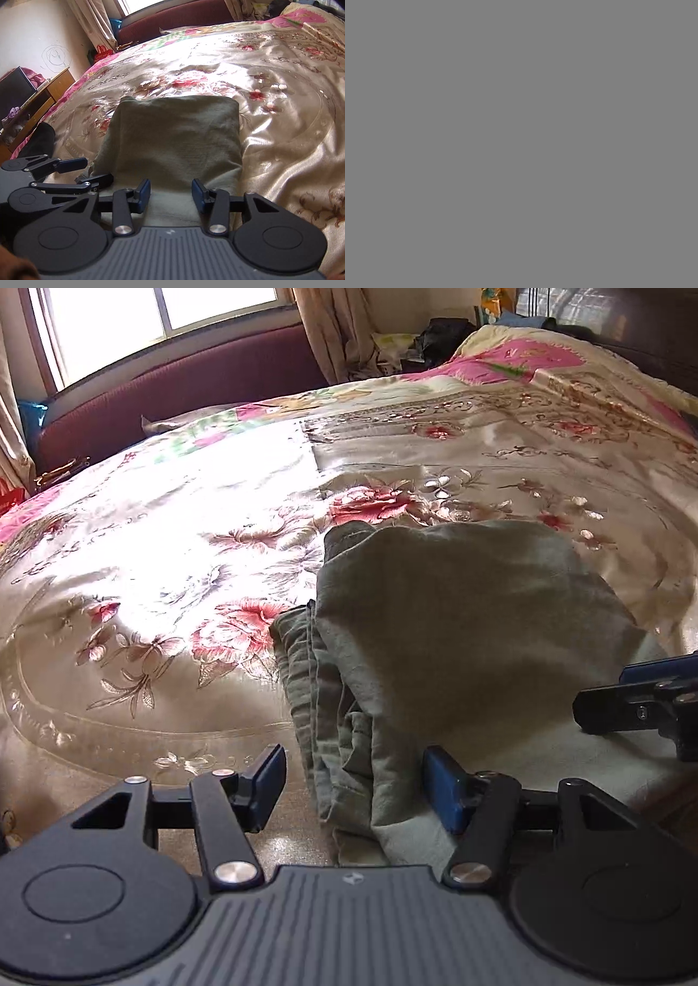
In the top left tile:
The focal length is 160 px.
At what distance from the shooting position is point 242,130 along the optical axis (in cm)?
20.8

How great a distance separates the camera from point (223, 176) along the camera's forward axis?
0.145 meters

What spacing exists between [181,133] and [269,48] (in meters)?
0.488

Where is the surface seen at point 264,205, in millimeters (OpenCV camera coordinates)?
(51, 32, 71)

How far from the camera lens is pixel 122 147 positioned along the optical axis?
20.0 centimetres

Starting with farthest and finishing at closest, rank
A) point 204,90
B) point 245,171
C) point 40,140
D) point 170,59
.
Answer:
point 170,59 → point 40,140 → point 204,90 → point 245,171

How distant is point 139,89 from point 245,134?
0.326 meters

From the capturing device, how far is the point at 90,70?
101.2 cm

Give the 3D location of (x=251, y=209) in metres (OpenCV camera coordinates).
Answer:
(0.040, 0.032, 0.068)

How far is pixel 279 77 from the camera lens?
26.1cm

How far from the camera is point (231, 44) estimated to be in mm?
481

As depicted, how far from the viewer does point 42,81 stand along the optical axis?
1295 millimetres

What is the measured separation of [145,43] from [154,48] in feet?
1.149

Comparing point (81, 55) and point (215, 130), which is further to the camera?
point (81, 55)

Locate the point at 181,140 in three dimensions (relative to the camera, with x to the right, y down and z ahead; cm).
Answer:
(1.3, -0.5, 18.8)

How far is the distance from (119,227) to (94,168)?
0.503 feet

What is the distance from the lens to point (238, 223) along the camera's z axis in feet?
0.384

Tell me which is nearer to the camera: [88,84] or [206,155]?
[206,155]

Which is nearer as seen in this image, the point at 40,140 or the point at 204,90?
the point at 204,90

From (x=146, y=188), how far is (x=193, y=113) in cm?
12.5

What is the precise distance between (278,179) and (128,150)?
0.182 m

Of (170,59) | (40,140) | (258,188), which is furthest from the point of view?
(170,59)

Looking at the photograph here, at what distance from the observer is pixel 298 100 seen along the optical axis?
0.201 metres
